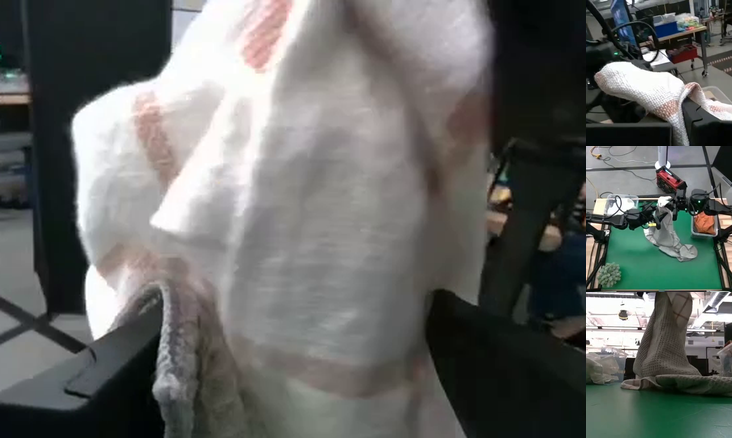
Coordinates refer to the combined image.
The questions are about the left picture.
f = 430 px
In the gripper frame, the hanging checked towel near x=292, y=198's up/down displacement from the approach line is 3.3cm up.
The side offset from the fingertips to the hanging checked towel near x=292, y=198 works out to 0.5cm to the left.
The photo places the hanging checked towel near x=292, y=198 at a depth of 8.9cm.
